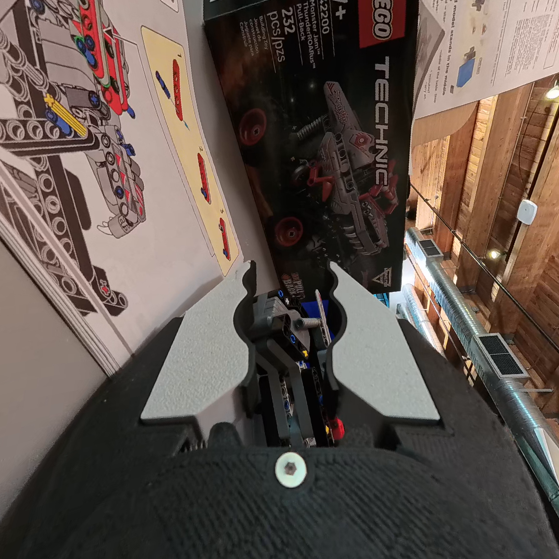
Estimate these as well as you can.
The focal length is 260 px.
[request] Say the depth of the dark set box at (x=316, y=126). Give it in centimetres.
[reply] 21.3 centimetres.
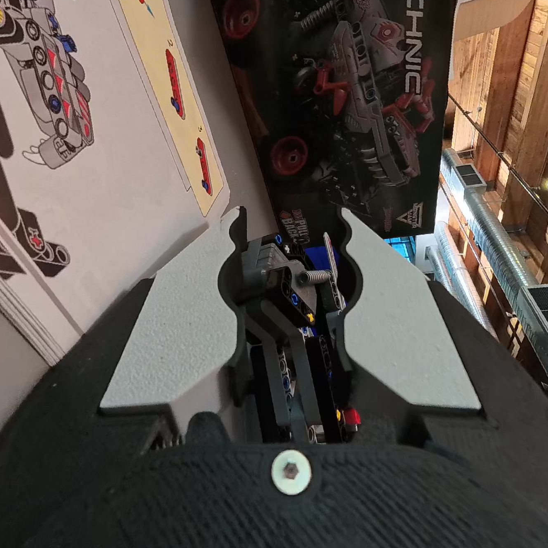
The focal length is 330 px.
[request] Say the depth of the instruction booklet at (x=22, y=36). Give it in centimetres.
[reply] 7.0 centimetres.
